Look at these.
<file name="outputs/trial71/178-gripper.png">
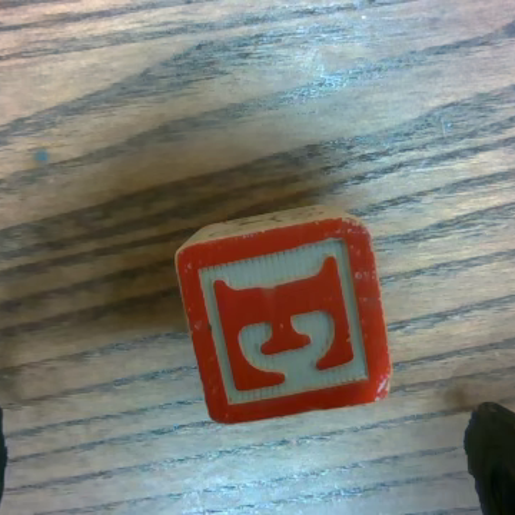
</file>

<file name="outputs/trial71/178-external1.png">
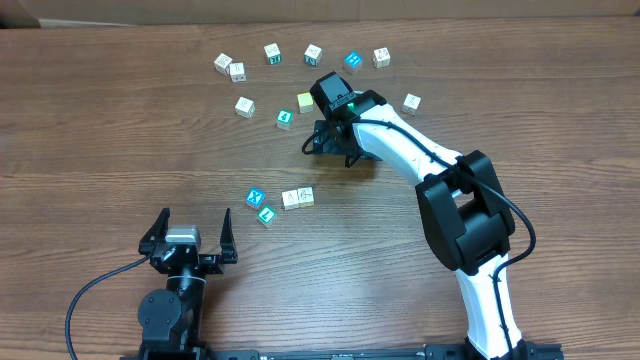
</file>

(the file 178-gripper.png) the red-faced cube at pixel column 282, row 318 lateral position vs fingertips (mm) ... right 6
